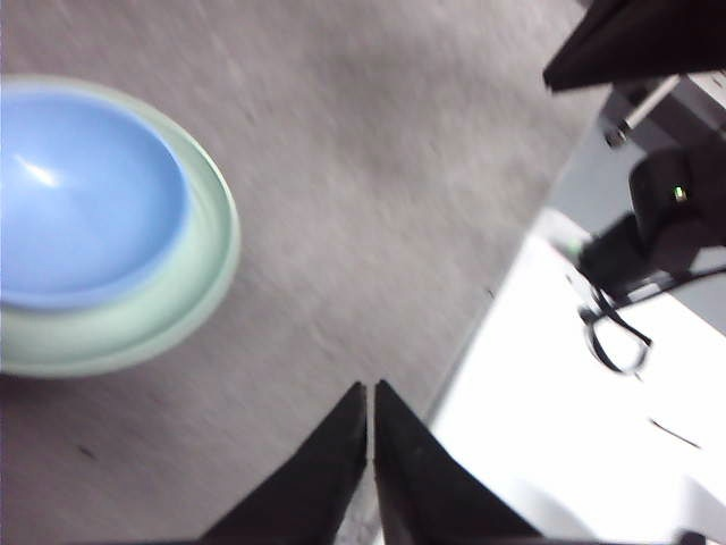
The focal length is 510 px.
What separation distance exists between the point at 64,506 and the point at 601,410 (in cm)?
39.0

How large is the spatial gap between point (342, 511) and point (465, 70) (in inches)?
24.00

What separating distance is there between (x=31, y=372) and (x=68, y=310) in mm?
35

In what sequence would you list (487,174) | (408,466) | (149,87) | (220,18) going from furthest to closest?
(487,174) → (220,18) → (149,87) → (408,466)

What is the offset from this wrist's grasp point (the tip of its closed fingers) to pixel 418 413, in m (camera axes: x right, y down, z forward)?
(0.032, 0.070, 0.243)

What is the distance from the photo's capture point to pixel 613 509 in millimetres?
391

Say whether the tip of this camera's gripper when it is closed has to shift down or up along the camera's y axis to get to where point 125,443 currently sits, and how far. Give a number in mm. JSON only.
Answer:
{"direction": "down", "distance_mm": 64}

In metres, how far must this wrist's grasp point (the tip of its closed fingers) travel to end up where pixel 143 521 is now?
0.216

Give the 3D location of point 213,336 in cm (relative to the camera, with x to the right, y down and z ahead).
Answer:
(-10.2, 4.1, 33.4)

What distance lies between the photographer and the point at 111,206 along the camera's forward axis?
31.2 cm

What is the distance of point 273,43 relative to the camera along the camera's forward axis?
1.614 feet

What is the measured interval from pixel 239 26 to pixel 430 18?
0.264 metres

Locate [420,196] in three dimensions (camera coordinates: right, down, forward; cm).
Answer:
(4.5, -7.1, 47.7)

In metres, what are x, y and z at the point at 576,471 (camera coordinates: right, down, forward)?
(0.156, 0.151, 0.395)

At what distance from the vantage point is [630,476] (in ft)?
1.354

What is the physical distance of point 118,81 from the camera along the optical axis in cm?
39.8

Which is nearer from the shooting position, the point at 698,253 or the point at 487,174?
the point at 698,253

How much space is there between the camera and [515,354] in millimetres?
428

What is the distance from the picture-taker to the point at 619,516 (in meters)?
0.390

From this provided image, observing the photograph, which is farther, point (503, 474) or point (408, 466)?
point (503, 474)

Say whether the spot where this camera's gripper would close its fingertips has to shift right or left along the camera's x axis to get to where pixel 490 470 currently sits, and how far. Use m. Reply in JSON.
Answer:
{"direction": "right", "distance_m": 0.083}

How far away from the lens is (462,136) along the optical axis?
0.550 m

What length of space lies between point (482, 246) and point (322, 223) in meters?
0.157

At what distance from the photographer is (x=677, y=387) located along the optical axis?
0.488 meters

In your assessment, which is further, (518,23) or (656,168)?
(518,23)

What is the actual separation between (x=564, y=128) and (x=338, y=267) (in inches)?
15.73

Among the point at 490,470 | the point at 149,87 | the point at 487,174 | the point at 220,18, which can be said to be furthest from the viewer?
the point at 487,174
